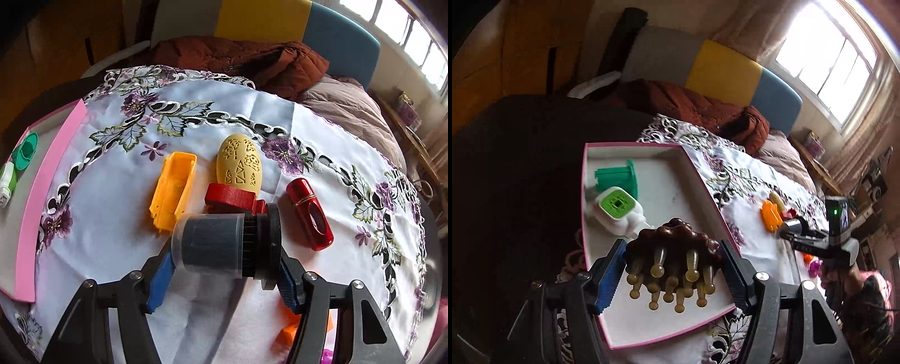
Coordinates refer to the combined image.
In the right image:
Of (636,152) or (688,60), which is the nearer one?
(636,152)

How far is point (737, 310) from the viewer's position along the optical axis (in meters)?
0.188

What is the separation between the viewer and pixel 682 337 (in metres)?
0.152

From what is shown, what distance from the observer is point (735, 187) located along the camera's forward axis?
0.361 meters

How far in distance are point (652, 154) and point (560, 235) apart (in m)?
0.220

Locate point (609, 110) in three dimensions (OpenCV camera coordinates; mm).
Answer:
(-175, -236, 414)

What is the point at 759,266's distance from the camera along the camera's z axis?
9.82 inches

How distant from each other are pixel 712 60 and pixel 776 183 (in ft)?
2.454

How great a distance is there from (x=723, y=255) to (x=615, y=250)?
0.062 metres

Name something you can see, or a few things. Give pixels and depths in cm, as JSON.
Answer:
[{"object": "dark brown massager", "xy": [676, 238], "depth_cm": 8.4}, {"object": "pink-rimmed white box", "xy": [662, 191], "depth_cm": 28.1}]

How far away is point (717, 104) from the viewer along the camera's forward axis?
74.9cm

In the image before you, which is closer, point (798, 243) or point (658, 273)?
point (658, 273)

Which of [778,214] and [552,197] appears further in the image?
[778,214]

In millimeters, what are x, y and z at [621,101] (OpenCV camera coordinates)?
(-229, -424, 664)

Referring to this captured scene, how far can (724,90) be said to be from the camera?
0.797 m

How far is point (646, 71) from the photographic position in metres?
0.764

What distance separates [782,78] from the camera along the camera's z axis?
87.5cm

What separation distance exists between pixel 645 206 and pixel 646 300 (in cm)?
13.4
